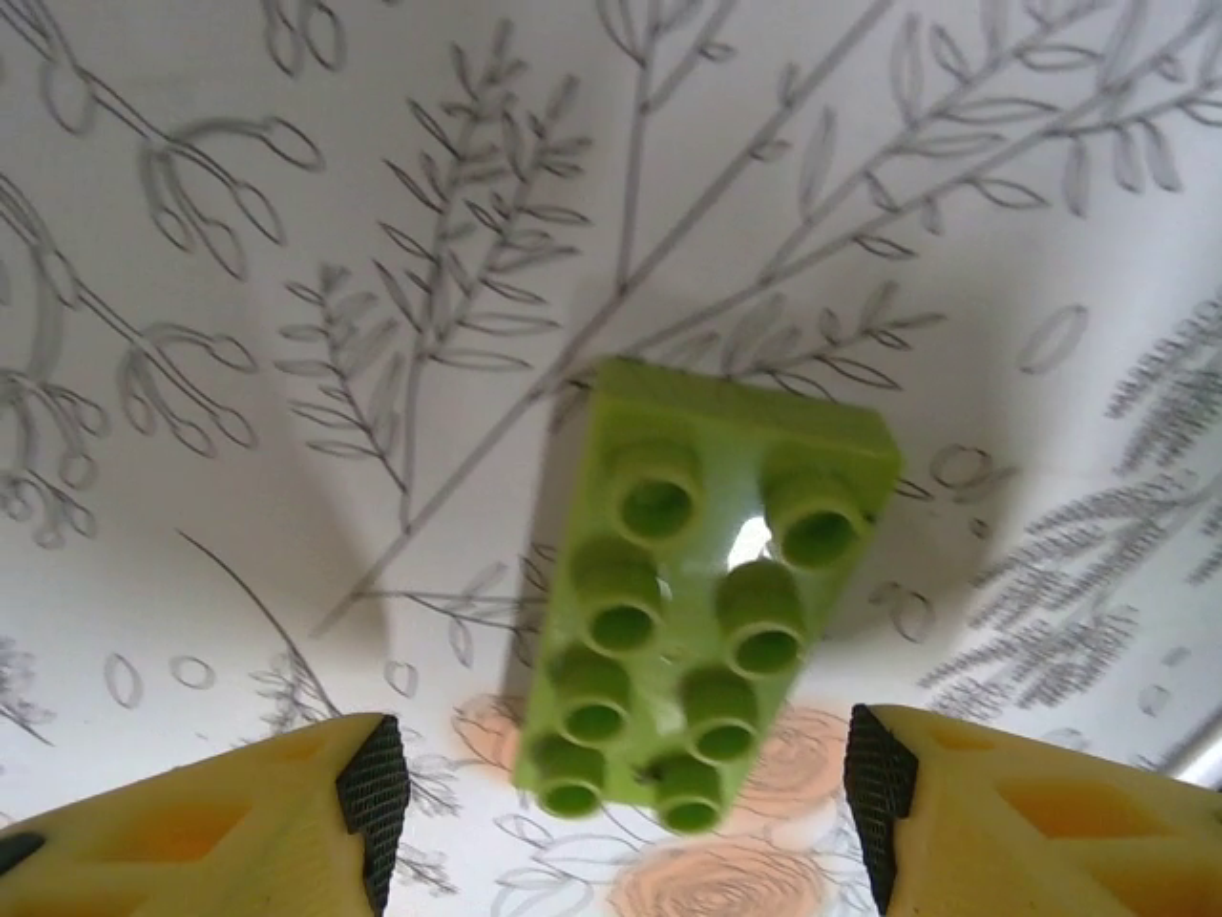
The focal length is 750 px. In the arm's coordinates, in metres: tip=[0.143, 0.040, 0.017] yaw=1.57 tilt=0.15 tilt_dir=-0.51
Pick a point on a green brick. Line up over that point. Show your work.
Green brick: at (676, 635)
Spot straight below the gripper: (626, 742)
Offset right in the image: about 0.006 m
Offset up in the image: about 0.014 m
Image right, in the arm's axes = (cos(yaw), sin(yaw)) = (cos(1.57), sin(1.57)) = (0.001, 1.000)
Image up, in the arm's axes = (-sin(yaw), cos(yaw)) = (-1.000, 0.001)
Move = offset right * image right + offset up * image up = 0.006 * (0.001, 1.000) + 0.014 * (-1.000, 0.001) = (-0.014, 0.006) m
Goal = tip + move = (0.143, 0.040) + (-0.014, 0.006) = (0.129, 0.046) m
Length of the move = sqrt((-0.014)^2 + 0.006^2) = 0.015 m
Already lined up (within 0.02 m)? 0.015 < 0.02, so yes
